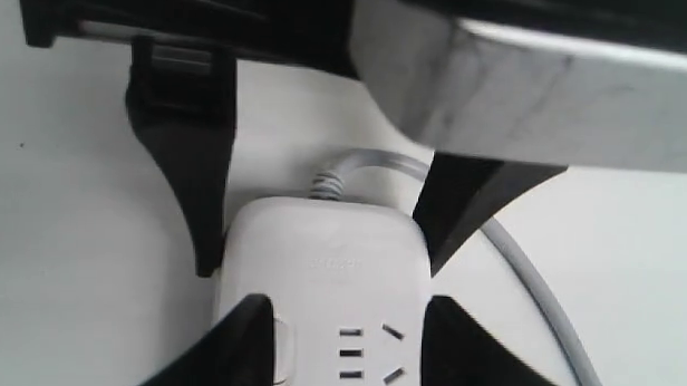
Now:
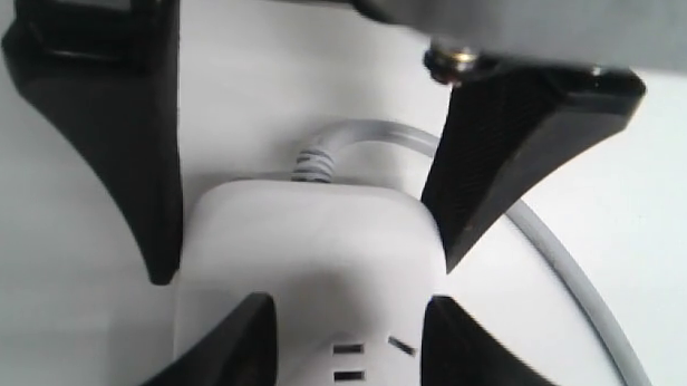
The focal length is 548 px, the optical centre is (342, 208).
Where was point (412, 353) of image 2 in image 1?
[401, 338]
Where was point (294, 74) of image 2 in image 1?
[312, 109]
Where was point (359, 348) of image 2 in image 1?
[359, 332]
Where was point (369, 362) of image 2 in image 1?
[367, 343]
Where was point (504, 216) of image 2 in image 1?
[477, 230]
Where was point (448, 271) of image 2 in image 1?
[433, 275]
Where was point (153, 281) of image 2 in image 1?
[198, 274]
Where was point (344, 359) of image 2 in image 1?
[347, 340]
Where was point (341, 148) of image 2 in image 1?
[349, 172]
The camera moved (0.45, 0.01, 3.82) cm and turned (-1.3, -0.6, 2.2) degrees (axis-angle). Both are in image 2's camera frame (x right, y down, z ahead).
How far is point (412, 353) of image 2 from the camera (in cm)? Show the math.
Same point in image 1: (401, 338)
Lens distortion: small
Without the rotation = (401, 338) rotated by (1.3, 0.6, -2.2) degrees = (411, 323)
Shift in y = 323 − 353 = -30 px
Pixels from centre = 323 − 208 = 115 px
Depth = (focal length × move down − pixels from centre × move ahead) / shift = (548 × 0.01 − 115 × 3.82) / (-30) = (5.48 − 439.3) / (-30) = -433.82 / (-30) = 14.5 cm
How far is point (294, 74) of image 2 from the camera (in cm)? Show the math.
Same point in image 1: (312, 109)
Lens distortion: small
Without the rotation = (312, 109) rotated by (1.3, 0.6, -2.2) degrees = (314, 97)
Shift in y = 97 − 74 = 23 px
Pixels from centre = 97 − 208 = -111 px
Depth = (focal length × move down − pixels from centre × move ahead) / shift = (548 × 0.01 − (-111) × 3.82) / 23 = (5.48 − (-424.02)) / 23 = 429.5 / 23 = 18.7 cm
